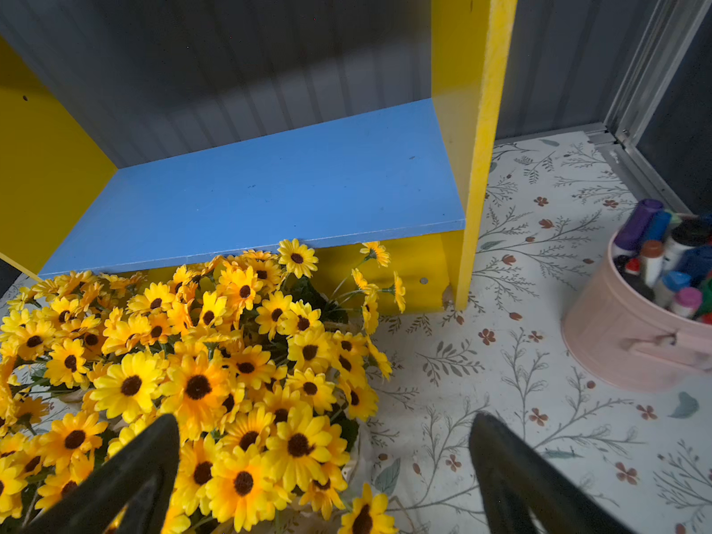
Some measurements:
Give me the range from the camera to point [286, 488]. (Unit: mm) It's about 157 millimeters away.
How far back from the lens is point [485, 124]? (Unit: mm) It's about 196 millimeters away.
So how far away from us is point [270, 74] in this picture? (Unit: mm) I'd say 495 millimeters.
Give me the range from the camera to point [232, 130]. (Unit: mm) 567 millimeters.
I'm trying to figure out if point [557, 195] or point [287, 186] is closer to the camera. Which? The nearer one is point [287, 186].
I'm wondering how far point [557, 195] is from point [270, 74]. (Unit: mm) I get 479 millimeters.
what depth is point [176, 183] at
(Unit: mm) 388 millimeters from the camera.
